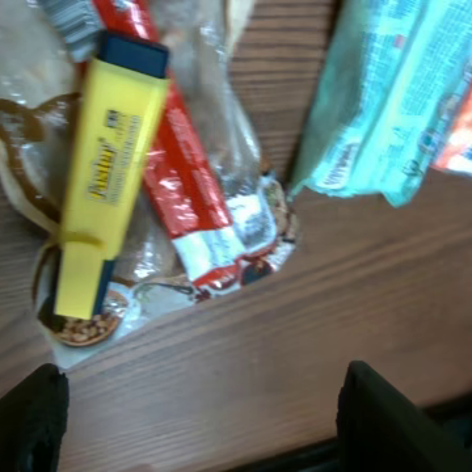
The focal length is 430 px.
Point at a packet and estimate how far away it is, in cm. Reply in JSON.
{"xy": [411, 43], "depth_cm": 18.6}
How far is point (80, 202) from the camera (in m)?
0.156
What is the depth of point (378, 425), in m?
0.071
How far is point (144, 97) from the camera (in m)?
0.137
